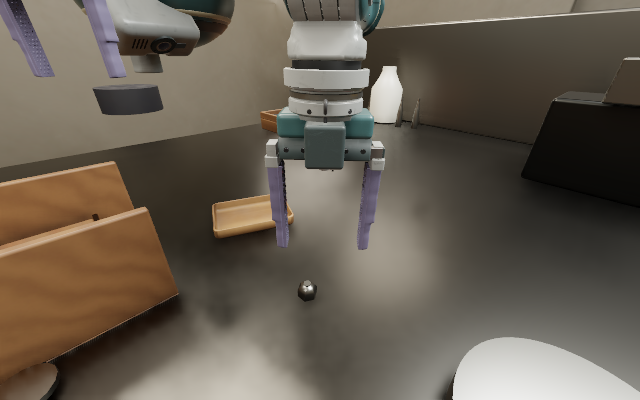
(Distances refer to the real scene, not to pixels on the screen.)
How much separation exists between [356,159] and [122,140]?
225.3 centimetres

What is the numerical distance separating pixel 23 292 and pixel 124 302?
0.084m

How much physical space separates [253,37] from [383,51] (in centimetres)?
154.2

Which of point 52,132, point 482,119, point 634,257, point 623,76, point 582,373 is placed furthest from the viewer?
point 52,132

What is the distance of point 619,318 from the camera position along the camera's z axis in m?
0.312

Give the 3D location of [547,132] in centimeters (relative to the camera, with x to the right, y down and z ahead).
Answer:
(53.8, -16.0, 60.5)

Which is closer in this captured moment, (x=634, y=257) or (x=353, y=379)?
(x=353, y=379)

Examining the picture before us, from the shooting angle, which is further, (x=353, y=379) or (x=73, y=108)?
(x=73, y=108)

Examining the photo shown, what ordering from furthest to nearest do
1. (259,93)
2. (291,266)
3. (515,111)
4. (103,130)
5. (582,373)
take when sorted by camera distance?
(259,93) → (103,130) → (515,111) → (291,266) → (582,373)

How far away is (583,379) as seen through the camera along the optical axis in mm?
226

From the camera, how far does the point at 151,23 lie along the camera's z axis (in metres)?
0.395

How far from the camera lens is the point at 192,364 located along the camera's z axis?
260 mm

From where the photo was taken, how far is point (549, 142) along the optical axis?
608 millimetres

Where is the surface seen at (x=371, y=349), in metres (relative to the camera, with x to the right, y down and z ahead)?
(0.055, 0.161, 0.275)

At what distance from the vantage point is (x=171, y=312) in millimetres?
312

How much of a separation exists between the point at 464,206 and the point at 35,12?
2.312 meters

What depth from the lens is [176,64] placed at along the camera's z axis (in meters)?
1.934

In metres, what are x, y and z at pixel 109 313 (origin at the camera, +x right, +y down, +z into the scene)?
(-0.235, 0.126, 0.285)

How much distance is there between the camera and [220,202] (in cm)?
50.7

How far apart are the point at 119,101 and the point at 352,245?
118.5 centimetres

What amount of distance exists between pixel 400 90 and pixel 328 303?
3.541 feet

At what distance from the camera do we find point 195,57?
6.571 ft

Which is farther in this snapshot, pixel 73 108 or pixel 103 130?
pixel 103 130
